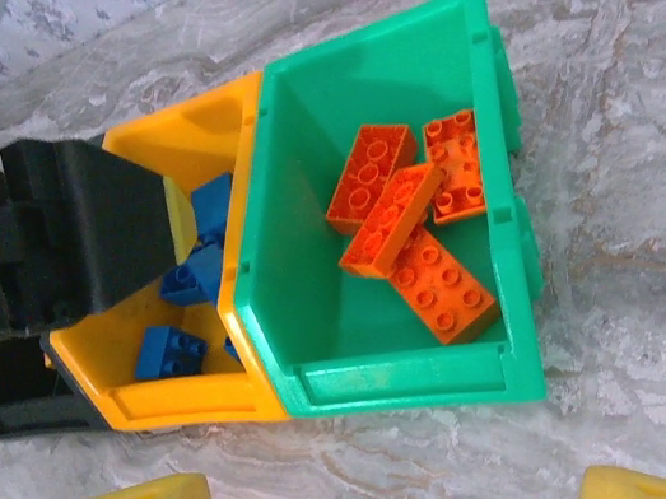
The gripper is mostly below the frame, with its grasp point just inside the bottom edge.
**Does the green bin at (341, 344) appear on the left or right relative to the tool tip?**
left

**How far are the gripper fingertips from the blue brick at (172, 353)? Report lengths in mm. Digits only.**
233

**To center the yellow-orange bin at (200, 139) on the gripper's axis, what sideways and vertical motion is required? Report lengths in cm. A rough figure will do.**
left by 12, then up by 4

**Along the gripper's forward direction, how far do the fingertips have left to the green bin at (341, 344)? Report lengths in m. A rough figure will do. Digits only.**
0.17

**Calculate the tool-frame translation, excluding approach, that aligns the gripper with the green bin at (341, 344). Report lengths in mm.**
left by 27, then down by 63

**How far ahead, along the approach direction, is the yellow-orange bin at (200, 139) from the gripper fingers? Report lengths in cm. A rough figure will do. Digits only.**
25

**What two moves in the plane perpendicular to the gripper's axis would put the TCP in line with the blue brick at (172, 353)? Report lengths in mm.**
left by 127, then down by 76

